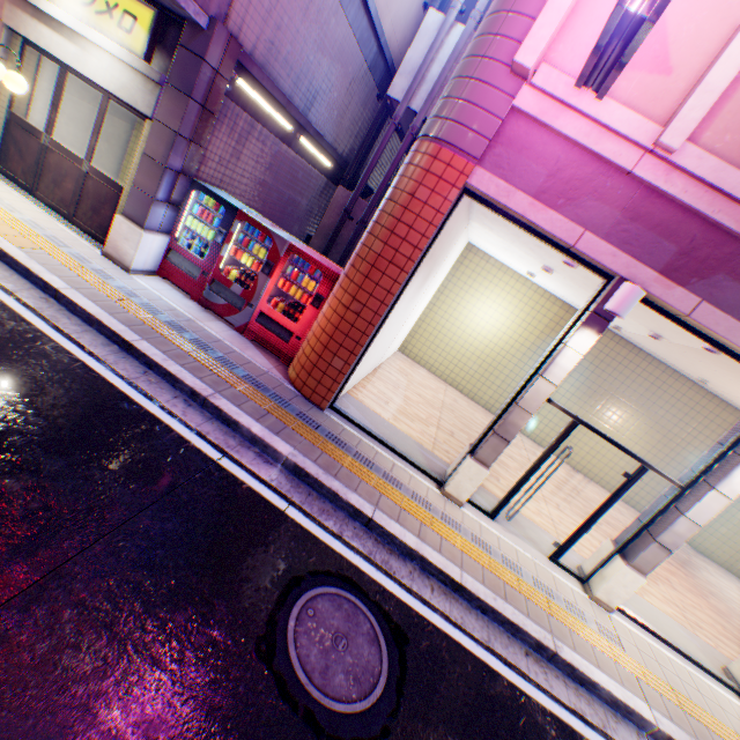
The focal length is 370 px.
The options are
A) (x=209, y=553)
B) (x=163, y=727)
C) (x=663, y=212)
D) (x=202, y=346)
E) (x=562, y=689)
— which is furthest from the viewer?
(x=202, y=346)

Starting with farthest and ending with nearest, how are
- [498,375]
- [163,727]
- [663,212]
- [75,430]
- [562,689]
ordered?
[498,375] → [663,212] → [562,689] → [75,430] → [163,727]

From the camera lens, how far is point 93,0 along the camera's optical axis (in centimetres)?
615

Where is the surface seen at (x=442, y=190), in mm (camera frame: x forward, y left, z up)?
(5348, -1044, 2599)

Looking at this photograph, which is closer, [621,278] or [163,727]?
[163,727]

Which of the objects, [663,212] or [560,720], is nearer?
[560,720]

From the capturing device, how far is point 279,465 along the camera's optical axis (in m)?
4.99

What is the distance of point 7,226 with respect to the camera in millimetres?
6059

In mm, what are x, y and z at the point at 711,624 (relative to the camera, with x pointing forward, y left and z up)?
(7855, -7254, -5413)

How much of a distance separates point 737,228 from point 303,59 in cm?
832

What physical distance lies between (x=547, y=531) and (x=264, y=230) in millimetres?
7993

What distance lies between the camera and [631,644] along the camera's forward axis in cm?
557

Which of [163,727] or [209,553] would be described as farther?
[209,553]

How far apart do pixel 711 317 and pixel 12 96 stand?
12.5 metres

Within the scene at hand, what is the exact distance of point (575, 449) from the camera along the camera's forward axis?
12797mm

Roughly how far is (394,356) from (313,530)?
869 centimetres

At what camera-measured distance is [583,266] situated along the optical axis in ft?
17.5

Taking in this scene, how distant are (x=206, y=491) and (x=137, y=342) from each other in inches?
103

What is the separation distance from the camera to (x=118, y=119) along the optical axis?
9281 millimetres

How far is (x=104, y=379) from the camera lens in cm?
462

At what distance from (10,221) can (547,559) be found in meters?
10.8

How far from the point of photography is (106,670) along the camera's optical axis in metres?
2.42

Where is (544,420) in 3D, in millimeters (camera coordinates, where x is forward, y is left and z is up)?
(12859, -6048, -1748)
